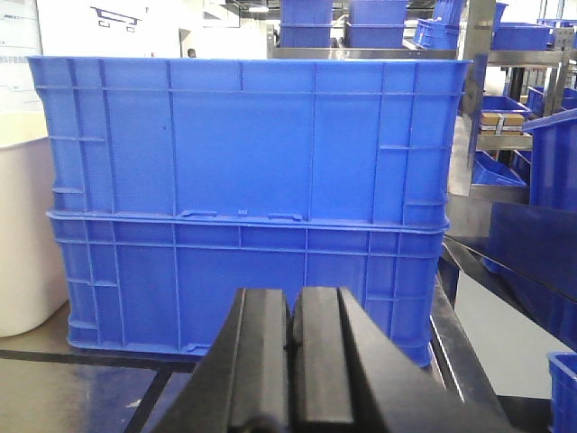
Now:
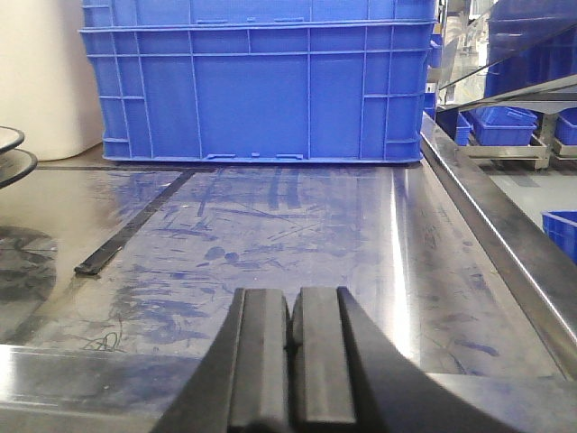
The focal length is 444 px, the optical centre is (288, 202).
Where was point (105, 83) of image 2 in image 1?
[75, 267]
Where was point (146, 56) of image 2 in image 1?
[122, 244]
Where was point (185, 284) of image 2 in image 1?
out of view
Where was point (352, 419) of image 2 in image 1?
on the gripper
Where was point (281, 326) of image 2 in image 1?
on the gripper
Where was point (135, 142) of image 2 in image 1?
[105, 330]
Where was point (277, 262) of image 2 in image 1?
out of view
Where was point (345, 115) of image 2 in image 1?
hidden
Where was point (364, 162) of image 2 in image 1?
hidden
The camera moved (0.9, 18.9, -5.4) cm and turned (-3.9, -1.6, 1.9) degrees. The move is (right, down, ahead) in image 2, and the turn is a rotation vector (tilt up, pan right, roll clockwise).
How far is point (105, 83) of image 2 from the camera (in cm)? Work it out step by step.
Same point in image 1: (75, 267)
Lens distortion: small
Corrected for the turn = (75, 267) rotated by (3.9, 1.6, -1.9) degrees = (93, 242)
Parallax in y = 242 − 83 = 159 px
Pixels from centre = 242 − 202 = 40 px
Depth = (focal length × move down − pixels from centre × move ahead) ÷ parallax = (444 × 18.9 − 40 × (-5.4)) ÷ 159 = (8391.6 − (-216)) ÷ 159 = 8607.6 ÷ 159 = 54.1 cm
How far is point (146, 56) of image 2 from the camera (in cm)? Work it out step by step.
Same point in image 1: (122, 244)
Lens distortion: small
Corrected for the turn = (122, 244) rotated by (3.9, 1.6, -1.9) degrees = (138, 219)
Parallax in y = 219 − 56 = 163 px
Pixels from centre = 219 − 202 = 17 px
Depth = (focal length × move down − pixels from centre × move ahead) ÷ parallax = (444 × 18.9 − 17 × (-5.4)) ÷ 163 = (8391.6 − (-91.8)) ÷ 163 = 8483.4 ÷ 163 = 52.0 cm
